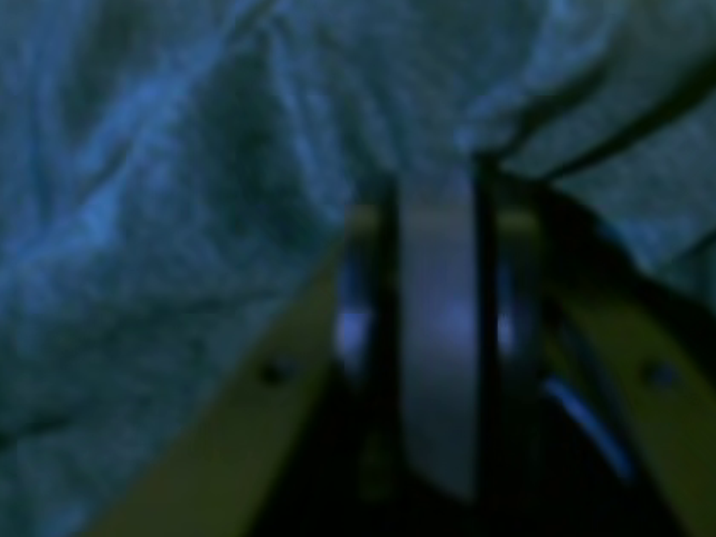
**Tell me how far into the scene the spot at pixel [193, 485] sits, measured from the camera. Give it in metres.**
The depth is 0.071m.

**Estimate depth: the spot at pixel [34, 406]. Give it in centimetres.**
Roughly 12.8cm.

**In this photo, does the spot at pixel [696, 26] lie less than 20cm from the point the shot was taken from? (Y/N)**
Y

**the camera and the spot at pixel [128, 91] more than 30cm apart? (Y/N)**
N

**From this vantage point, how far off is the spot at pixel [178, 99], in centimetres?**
Depth: 11.9cm.

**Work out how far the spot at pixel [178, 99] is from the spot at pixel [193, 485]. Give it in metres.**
Best guess: 0.062m.

